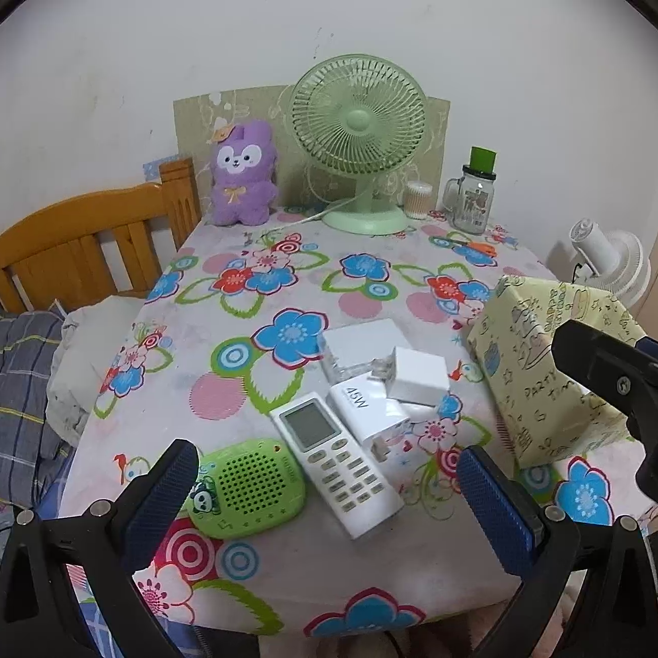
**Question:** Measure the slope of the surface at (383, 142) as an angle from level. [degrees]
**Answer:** 79

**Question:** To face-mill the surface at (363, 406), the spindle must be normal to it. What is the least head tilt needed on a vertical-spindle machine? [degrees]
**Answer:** 4

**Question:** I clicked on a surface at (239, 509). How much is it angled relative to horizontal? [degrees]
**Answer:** 3

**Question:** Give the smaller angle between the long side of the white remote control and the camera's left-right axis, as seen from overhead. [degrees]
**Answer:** 57

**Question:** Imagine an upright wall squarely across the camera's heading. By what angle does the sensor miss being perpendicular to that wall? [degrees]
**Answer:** 49

